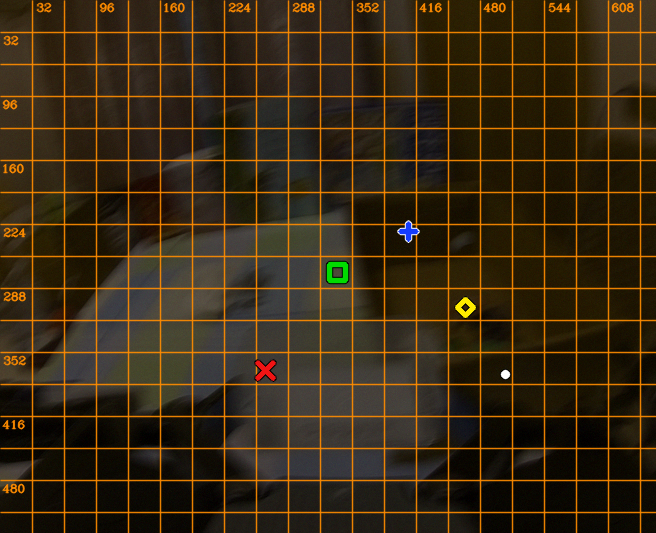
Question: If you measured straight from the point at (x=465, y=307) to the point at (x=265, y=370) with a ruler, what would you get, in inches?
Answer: 14.3

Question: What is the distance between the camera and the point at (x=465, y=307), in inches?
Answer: 16.6

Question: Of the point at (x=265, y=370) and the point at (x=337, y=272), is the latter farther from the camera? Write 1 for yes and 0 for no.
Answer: 1

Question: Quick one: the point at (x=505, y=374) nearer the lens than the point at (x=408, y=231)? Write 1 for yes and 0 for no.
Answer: 1

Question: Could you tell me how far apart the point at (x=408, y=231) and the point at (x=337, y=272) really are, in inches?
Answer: 5.3

